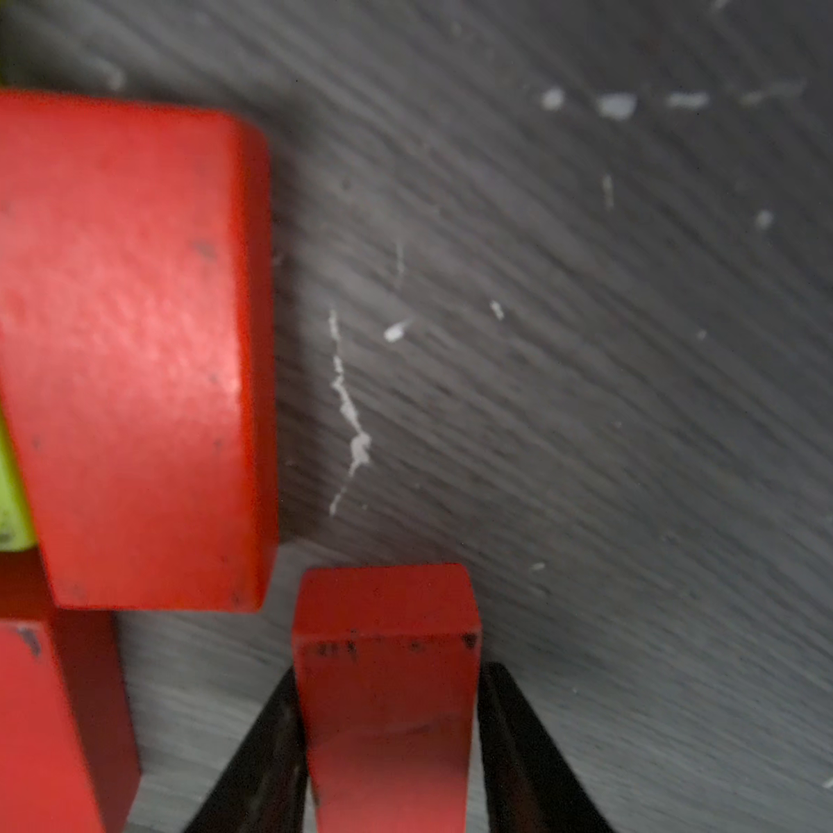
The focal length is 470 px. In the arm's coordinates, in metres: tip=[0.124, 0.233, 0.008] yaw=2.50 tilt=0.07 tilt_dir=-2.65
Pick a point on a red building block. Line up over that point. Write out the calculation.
Red building block: pixel (356, 698)
Where the gripper would land: (409, 685)
Error right in the image ≈ -0.009 m
Error up in the image ≈ 0.016 m (measured parallel to the ground, though from here the point appears below the landing spot)
Image right, in the arm's axes = (cos(yaw), sin(yaw)) = (cos(2.50), sin(2.50)) = (-0.801, 0.598)
Image up, in the arm's axes = (-sin(yaw), cos(yaw)) = (-0.598, -0.801)
Move = error right * image right + error up * image up = -0.009 * (-0.801, 0.598) + 0.016 * (-0.598, -0.801) = (-0.002, -0.018) m
Target = tip + move = (0.124, 0.233) + (-0.002, -0.018) = (0.122, 0.215) m
Length of the move = sqrt((-0.002)^2 + (-0.018)^2) = 0.018 m
Already lined up (within 0.02 m)? 0.018 < 0.02, so yes
